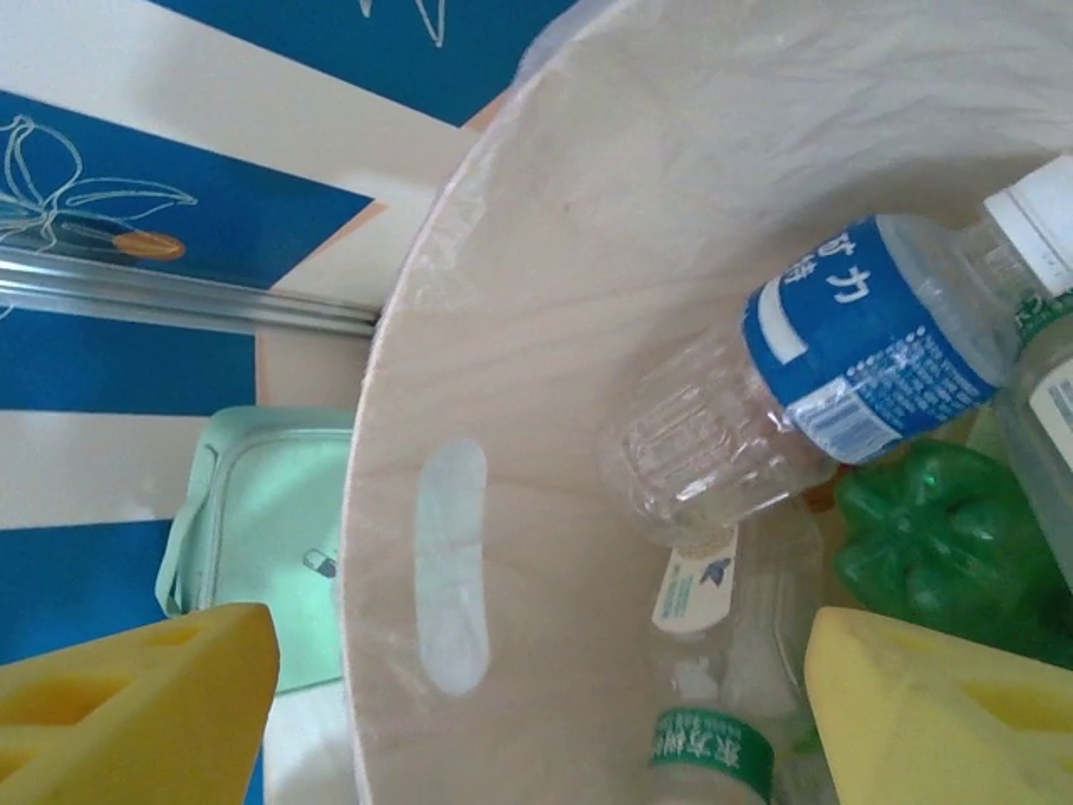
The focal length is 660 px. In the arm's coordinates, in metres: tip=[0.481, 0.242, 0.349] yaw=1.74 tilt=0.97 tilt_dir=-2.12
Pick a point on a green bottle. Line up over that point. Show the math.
Green bottle: pixel (922, 537)
Spot straight below the gripper: (921, 554)
Offset right in the picture ≈ 0.000 m
Offset up in the picture ≈ 0.005 m
Picture right, in the arm's axes = (cos(yaw), sin(yaw)) = (cos(1.74), sin(1.74)) = (-0.168, 0.986)
Picture up, in the arm's axes = (-sin(yaw), cos(yaw)) = (-0.986, -0.168)
Move = offset right × picture right + offset up × picture up = 0.000 × (-0.168, 0.986) + 0.005 × (-0.986, -0.168) = (-0.005, -0.001) m
New position = tip + move = (0.481, 0.242) + (-0.005, -0.001) = (0.476, 0.241) m
Distance to move = √((-0.005)² + (-0.001)²) = 0.005 m
Already lined up (within 0.02 m)? 0.005 < 0.02, so yes
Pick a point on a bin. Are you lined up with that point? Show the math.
Bin: pixel (505, 336)
Spot straight below the gripper: (921, 554)
Offset right in the picture ≈ -0.097 m
Offset up in the picture ≈ 0.069 m
Picture right, in the arm's axes = (cos(yaw), sin(yaw)) = (cos(1.74), sin(1.74)) = (-0.168, 0.986)
Picture up, in the arm's axes = (-sin(yaw), cos(yaw)) = (-0.986, -0.168)
Move = offset right × picture right + offset up × picture up = -0.097 × (-0.168, 0.986) + 0.069 × (-0.986, -0.168) = (-0.052, -0.107) m
New position = tip + move = (0.481, 0.242) + (-0.052, -0.107) = (0.429, 0.135) m
Distance to move = √((-0.052)² + (-0.107)²) = 0.119 m
Lined up (within 0.02 m)? 0.119 ≥ 0.02, so no
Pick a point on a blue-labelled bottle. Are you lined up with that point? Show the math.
Blue-labelled bottle: pixel (839, 344)
Spot straight below the gripper: (921, 554)
Offset right in the picture ≈ -0.003 m
Offset up in the picture ≈ 0.058 m
Picture right, in the arm's axes = (cos(yaw), sin(yaw)) = (cos(1.74), sin(1.74)) = (-0.168, 0.986)
Picture up, in the arm's axes = (-sin(yaw), cos(yaw)) = (-0.986, -0.168)
Move = offset right × picture right + offset up × picture up = -0.003 × (-0.168, 0.986) + 0.058 × (-0.986, -0.168) = (-0.057, -0.013) m
New position = tip + move = (0.481, 0.242) + (-0.057, -0.013) = (0.424, 0.229) m
Distance to move = √((-0.057)² + (-0.013)²) = 0.058 m
Lined up (within 0.02 m)? 0.058 ≥ 0.02, so no
